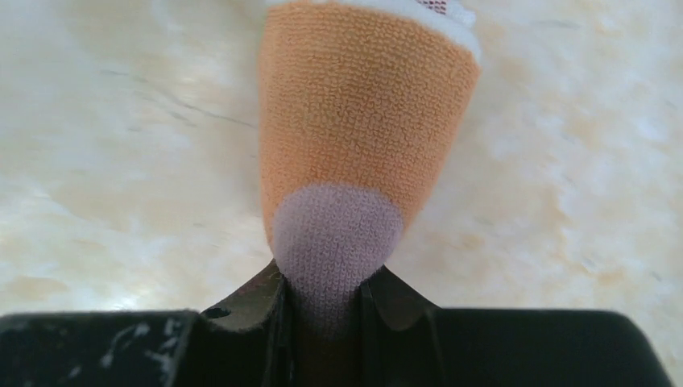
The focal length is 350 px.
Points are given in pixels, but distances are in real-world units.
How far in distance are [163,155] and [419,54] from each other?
0.108m

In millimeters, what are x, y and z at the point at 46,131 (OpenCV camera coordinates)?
(-111, -24, 130)

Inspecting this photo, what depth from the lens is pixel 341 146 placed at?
91 mm

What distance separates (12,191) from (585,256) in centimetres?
29.3

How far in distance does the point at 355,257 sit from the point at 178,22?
10.3cm

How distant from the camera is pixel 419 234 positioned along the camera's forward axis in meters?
0.181

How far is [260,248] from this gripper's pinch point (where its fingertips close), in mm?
41

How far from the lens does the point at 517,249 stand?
0.198 metres

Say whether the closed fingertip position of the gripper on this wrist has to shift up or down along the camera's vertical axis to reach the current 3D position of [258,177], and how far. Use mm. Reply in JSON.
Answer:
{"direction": "up", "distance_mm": 28}

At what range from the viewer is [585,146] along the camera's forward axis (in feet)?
0.577

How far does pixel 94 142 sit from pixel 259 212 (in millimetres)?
70

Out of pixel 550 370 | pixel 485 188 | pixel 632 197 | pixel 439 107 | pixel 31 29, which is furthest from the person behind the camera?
pixel 632 197

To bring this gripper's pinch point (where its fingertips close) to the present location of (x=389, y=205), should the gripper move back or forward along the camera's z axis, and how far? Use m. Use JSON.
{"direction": "back", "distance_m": 0.051}

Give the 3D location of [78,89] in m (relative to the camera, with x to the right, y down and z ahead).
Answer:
(-0.096, -0.039, 0.126)

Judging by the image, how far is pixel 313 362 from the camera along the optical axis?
0.100 meters

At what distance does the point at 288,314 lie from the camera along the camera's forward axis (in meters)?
0.091

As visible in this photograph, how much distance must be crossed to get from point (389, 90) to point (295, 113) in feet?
0.082

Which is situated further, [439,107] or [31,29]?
[31,29]

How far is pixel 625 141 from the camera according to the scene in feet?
0.587

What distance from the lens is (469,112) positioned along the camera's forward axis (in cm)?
15.6

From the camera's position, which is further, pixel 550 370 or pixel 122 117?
pixel 122 117

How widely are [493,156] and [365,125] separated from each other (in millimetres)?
103

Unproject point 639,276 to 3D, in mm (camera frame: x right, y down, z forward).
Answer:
(198, 53, 228)

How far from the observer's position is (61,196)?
14.1 cm

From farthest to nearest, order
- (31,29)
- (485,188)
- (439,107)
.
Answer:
(485,188) > (31,29) > (439,107)

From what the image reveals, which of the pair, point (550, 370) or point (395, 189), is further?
point (395, 189)

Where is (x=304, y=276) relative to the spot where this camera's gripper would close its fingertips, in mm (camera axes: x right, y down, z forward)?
(-6, 2, -53)
